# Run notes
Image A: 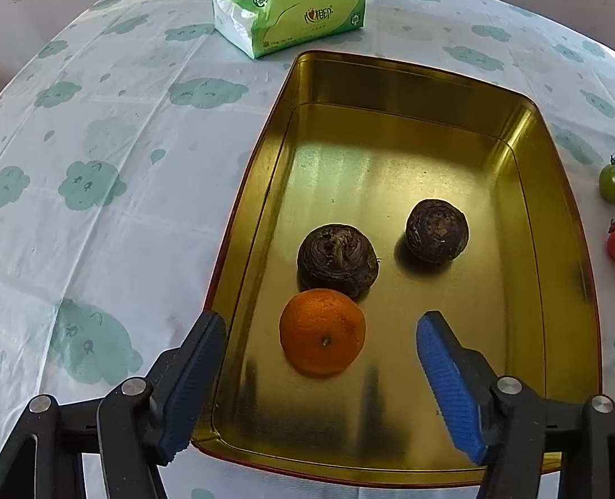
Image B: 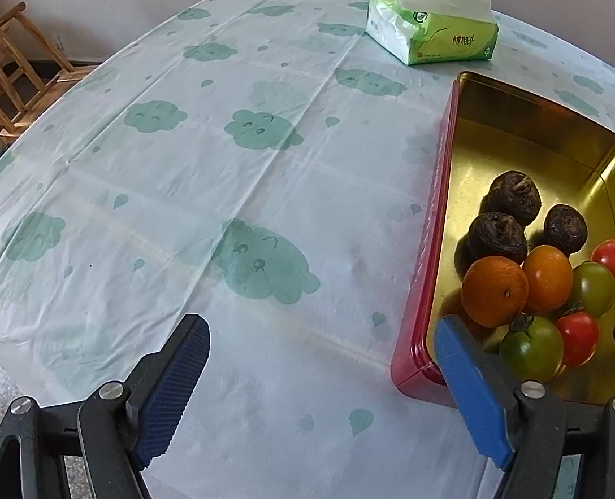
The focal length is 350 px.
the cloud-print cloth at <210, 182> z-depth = 231 mm
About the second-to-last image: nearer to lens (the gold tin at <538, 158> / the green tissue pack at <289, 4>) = the gold tin
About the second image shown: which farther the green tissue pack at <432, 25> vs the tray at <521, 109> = the green tissue pack
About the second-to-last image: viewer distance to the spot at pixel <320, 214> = 204 mm
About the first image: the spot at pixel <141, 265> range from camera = 187 mm
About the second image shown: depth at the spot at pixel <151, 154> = 248 mm
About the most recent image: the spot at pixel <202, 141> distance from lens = 253 mm
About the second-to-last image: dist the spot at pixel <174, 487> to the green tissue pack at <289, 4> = 357 mm
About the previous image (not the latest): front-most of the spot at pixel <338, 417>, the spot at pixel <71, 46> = the spot at pixel <338, 417>
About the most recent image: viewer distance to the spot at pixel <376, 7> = 313 mm
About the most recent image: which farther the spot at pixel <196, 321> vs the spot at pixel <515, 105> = the spot at pixel <515, 105>
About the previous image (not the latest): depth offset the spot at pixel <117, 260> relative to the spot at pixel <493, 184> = -32 mm
